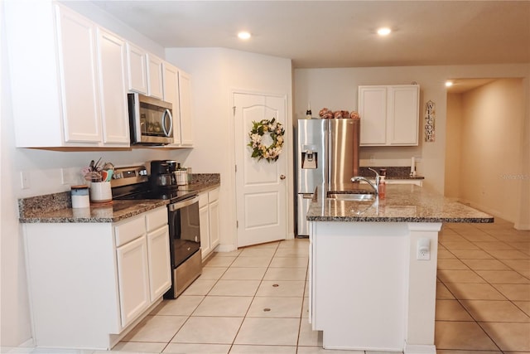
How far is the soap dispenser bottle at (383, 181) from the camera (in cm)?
267.8
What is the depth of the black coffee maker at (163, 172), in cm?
347.1
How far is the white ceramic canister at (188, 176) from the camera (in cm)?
403.9
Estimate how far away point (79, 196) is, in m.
2.42
